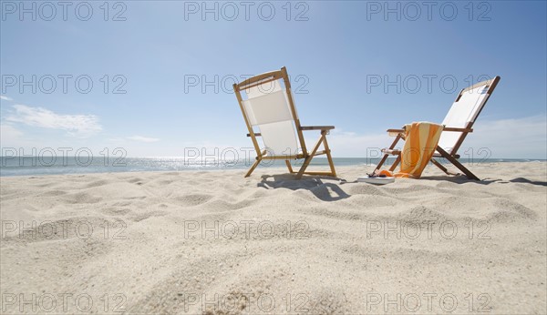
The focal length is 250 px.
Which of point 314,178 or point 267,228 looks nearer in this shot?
point 267,228

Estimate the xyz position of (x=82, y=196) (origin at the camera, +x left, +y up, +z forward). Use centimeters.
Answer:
(181, -37, 238)

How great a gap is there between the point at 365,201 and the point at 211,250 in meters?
1.36

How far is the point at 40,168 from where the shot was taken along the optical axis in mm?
10992

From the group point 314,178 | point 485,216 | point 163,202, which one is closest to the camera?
point 485,216

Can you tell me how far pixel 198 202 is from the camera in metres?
2.24

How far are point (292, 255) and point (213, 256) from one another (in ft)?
1.15

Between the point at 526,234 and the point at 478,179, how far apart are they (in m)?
2.60

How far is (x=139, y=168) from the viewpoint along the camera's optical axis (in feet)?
39.3

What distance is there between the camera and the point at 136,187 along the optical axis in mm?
2939

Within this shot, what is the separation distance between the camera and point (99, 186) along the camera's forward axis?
114 inches

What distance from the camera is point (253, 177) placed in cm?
414

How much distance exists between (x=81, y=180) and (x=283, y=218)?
3.25 metres

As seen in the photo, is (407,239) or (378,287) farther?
(407,239)

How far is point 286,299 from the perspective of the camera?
0.84 meters

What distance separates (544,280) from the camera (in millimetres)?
1012

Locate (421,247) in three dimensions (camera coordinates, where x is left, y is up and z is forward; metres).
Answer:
(-0.76, -0.46, 1.29)

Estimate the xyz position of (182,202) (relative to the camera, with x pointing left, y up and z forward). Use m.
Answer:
(0.81, -0.40, 2.24)

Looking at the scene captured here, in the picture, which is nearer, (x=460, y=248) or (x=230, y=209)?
(x=460, y=248)

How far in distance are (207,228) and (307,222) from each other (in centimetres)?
61

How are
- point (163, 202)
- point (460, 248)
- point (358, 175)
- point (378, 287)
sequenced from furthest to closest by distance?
1. point (358, 175)
2. point (163, 202)
3. point (460, 248)
4. point (378, 287)

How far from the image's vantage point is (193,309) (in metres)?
0.80

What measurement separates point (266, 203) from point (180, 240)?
836mm
